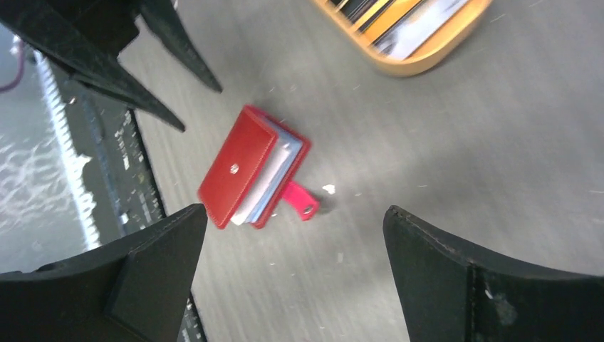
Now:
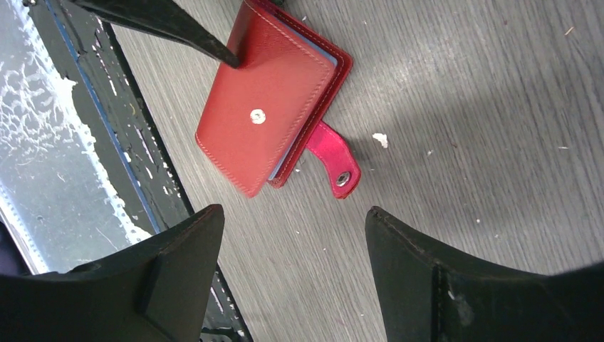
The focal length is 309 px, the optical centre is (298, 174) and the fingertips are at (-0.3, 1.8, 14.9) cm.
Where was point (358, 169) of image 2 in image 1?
[317, 203]
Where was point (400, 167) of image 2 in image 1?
[343, 205]
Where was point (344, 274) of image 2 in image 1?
[308, 293]
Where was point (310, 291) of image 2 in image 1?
[280, 315]
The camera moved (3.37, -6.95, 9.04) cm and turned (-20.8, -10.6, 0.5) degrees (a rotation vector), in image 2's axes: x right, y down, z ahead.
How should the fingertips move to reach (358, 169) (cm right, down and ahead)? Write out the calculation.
Match in image 1: (317, 203)
Lens distortion: small
With the camera's turn undone = (317, 203) rotated by (20.8, 10.6, -0.5) degrees = (378, 87)
Shift in y = 87 − 169 = -82 px
Pixels from centre = 87 − 174 = -87 px
Depth = (focal length × move down − pixels from centre × move ahead) / shift = (309 × (-6.95) − (-87) × 9.04) / (-82) = (-2147.55 − (-786.48)) / (-82) = -1361.07 / (-82) = 16.6 cm
Right of the camera = (x − centre x) × depth / focal length = (358 − 298) × 16.6 / 309 = 3.2 cm
Down from the camera = (y − centre y) × depth / focal length = (169 − 174) × 16.6 / 309 = -0.3 cm
From the fingertips = (right, down, depth) − fingertips = (3.2, -0.3, 16.6) − (-0.3, 1.8, 14.9) = (3.5, -2.1, 1.7) cm
Is that point where the fingertips would close? no
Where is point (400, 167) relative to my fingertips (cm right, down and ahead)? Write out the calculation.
Match in image 1: (343, 205)
Lens distortion: small
With the camera's turn undone = (343, 205) rotated by (20.8, 10.6, -0.5) degrees = (407, 89)
Shift in y = 89 − 167 = -78 px
Pixels from centre = 89 − 174 = -85 px
Depth = (focal length × move down − pixels from centre × move ahead) / shift = (309 × (-6.95) − (-85) × 9.04) / (-78) = (-2147.55 − (-768.4)) / (-78) = -1379.15 / (-78) = 17.7 cm
Right of the camera = (x − centre x) × depth / focal length = (400 − 298) × 17.7 / 309 = 5.8 cm
Down from the camera = (y − centre y) × depth / focal length = (167 − 174) × 17.7 / 309 = -0.4 cm
From the fingertips = (right, down, depth) − fingertips = (5.8, -0.4, 17.7) − (-0.3, 1.8, 14.9) = (6.1, -2.2, 2.8) cm
Is that point where the fingertips would close? no
